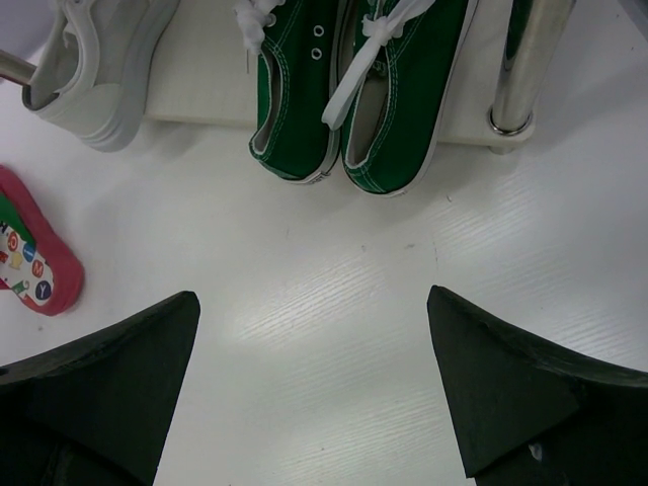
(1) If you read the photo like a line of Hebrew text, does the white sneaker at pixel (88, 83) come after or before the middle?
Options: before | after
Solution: after
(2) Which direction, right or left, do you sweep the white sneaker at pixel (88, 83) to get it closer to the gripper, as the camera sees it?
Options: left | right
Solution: right
